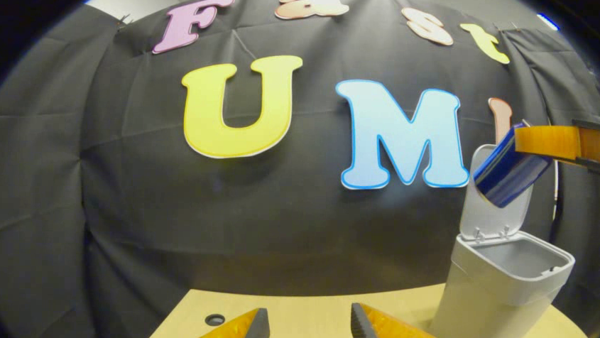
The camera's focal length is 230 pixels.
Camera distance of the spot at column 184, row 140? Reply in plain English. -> Along the camera's viewing axis, the spot at column 184, row 140 is 0.517 m out.
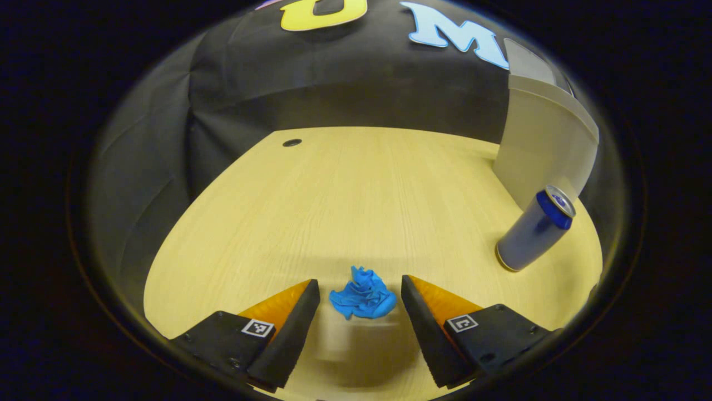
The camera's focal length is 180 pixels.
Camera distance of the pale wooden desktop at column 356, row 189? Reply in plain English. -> Along the camera's viewing axis, the pale wooden desktop at column 356, row 189 is 0.293 m out.
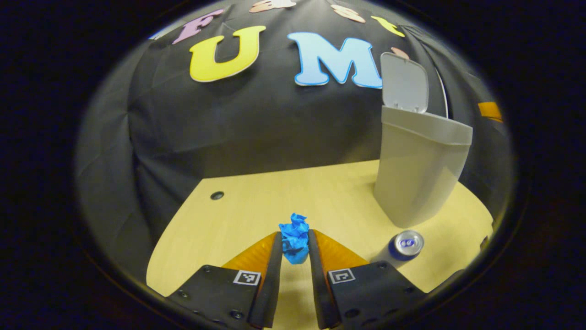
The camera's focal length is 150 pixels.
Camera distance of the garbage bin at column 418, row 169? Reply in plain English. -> Along the camera's viewing axis, the garbage bin at column 418, row 169 is 0.185 m out.
